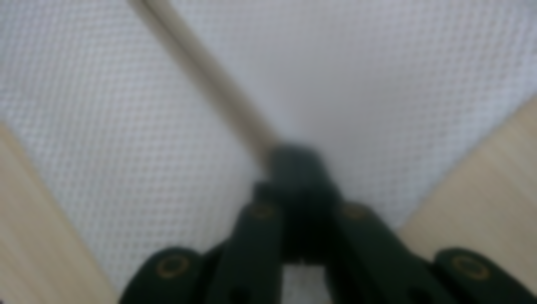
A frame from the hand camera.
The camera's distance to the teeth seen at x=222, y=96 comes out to 0.113 m.
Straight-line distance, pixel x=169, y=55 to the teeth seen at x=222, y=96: 0.039 m.
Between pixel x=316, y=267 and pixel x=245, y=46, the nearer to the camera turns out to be pixel x=316, y=267.
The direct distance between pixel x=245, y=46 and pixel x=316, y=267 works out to 0.098 m.
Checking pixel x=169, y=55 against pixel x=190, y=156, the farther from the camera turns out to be pixel x=169, y=55.
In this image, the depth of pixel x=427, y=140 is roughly 0.117 m.
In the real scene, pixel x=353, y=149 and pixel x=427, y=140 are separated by 0.033 m, point to point.
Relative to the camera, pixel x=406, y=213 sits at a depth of 0.114 m.
